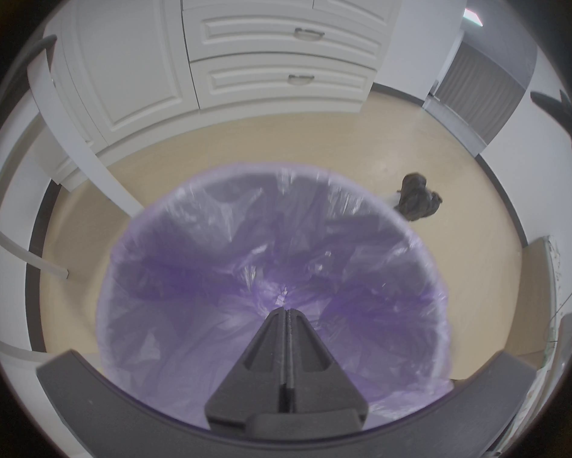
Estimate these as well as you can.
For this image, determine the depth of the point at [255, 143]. 0.489 metres
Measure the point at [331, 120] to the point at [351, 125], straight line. 0.095 metres
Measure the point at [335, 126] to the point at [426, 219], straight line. 0.520 metres
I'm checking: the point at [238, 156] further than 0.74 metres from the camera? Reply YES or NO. NO
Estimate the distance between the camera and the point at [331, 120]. 0.623 metres
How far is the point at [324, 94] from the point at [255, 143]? 0.422 metres
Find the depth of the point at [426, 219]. 0.417 metres
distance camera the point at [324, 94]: 0.562 metres
